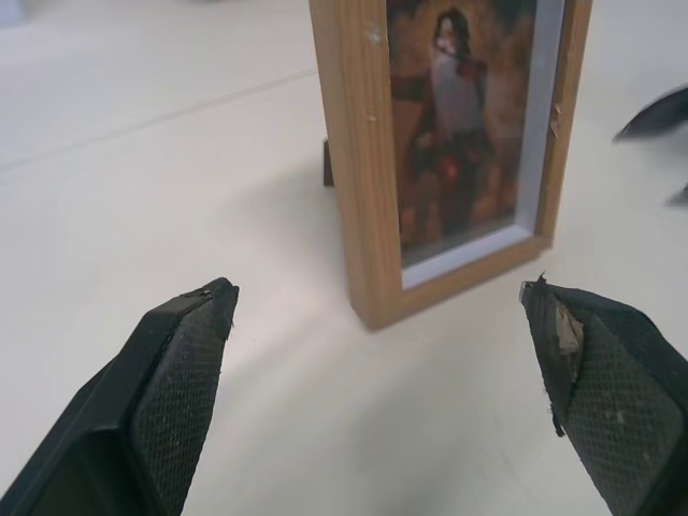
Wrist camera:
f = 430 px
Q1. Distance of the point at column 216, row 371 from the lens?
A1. Approximately 9.2 centimetres.

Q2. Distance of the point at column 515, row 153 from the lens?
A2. Approximately 20.0 centimetres.

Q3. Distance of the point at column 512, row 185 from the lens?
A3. Approximately 20.7 centimetres.

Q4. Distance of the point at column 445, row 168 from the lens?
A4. Approximately 18.4 centimetres.

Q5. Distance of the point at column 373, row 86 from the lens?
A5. Approximately 14.6 centimetres.

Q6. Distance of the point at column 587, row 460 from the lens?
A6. Approximately 7.7 centimetres.

